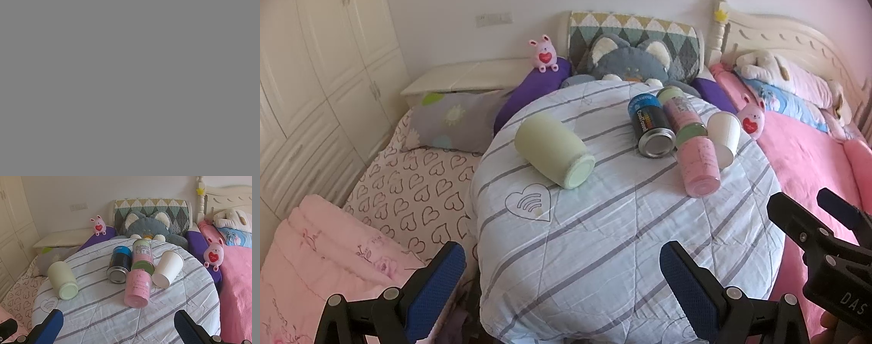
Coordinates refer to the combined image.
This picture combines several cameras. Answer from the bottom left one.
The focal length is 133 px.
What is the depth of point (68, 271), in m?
0.359
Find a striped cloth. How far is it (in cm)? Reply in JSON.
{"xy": [120, 330], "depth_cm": 26.3}
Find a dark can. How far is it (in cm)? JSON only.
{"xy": [119, 264], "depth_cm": 35.2}
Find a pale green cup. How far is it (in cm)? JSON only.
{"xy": [62, 279], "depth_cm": 33.3}
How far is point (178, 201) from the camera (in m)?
0.957
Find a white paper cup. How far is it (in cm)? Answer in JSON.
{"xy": [168, 267], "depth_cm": 31.5}
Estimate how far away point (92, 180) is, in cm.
113.3
